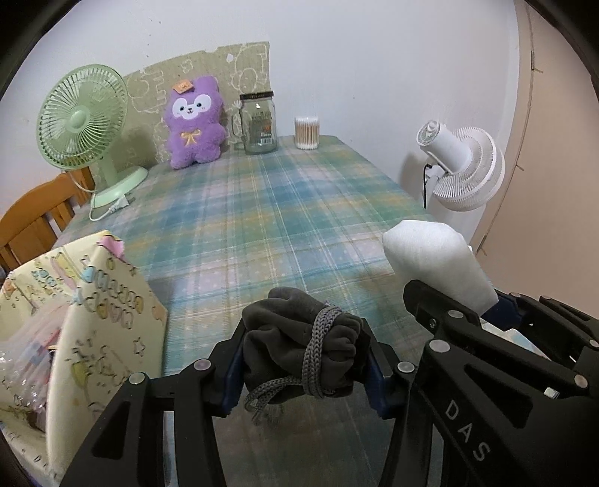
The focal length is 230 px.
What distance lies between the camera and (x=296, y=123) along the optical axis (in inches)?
17.58

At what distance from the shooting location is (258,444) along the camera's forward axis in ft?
0.369

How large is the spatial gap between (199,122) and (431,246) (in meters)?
0.502

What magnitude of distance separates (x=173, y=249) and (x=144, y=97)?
0.482 metres

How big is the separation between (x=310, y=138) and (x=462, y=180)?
437 mm

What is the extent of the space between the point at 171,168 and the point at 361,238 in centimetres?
47.2

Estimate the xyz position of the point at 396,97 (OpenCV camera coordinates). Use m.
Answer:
(0.286, -0.498, 0.522)

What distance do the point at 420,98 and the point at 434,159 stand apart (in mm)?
236

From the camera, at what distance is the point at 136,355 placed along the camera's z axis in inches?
4.43

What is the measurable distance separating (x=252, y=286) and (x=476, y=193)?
61.1 centimetres

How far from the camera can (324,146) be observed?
0.496m

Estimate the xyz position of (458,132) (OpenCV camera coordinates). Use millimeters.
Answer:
(505, -418, 528)

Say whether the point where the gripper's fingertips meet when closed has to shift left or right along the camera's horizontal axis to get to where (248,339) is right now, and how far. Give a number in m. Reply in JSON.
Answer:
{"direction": "left", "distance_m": 0.023}

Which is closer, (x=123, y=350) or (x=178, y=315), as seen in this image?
(x=123, y=350)

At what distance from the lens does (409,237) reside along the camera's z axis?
113mm

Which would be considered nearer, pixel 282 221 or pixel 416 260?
pixel 416 260

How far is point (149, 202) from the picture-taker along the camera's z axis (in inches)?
13.41

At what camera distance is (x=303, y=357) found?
85 mm

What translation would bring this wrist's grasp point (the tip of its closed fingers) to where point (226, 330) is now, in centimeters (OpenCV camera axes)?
(-6.1, 2.1, 4.4)

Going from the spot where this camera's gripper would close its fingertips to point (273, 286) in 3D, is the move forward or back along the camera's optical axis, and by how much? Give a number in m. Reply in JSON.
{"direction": "forward", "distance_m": 0.075}

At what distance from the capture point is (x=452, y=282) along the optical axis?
0.094 m

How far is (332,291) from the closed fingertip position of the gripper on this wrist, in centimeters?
7.6

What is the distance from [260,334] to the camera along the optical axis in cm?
9.3

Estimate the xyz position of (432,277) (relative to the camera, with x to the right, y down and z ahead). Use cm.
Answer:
(6.6, 0.8, 10.3)

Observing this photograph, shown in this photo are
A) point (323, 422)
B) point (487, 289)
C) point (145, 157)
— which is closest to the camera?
point (487, 289)

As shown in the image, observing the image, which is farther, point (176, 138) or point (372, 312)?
point (176, 138)

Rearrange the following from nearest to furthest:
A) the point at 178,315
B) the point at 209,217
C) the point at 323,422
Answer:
the point at 323,422
the point at 178,315
the point at 209,217
